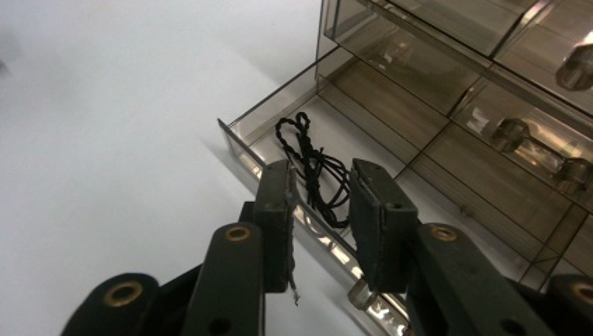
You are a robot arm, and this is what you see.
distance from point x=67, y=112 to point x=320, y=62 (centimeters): 16
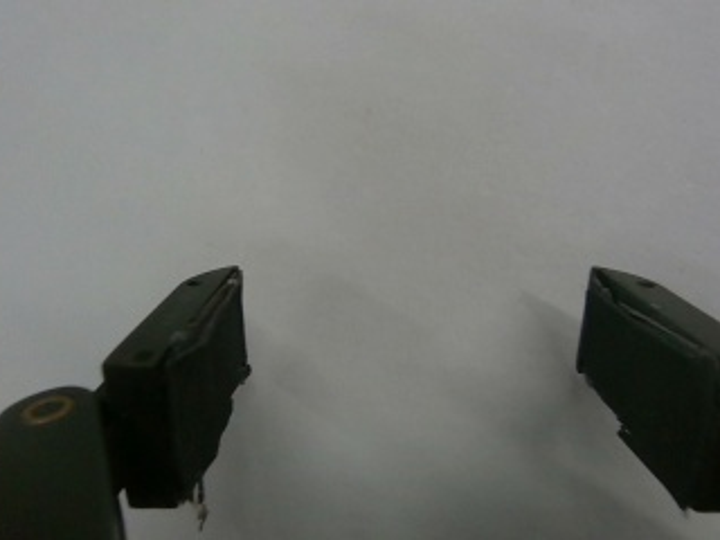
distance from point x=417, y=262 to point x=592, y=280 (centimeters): 5
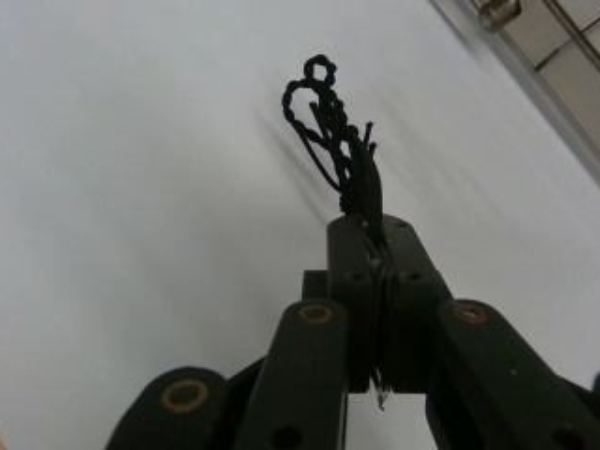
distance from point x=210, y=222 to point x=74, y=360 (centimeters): 8
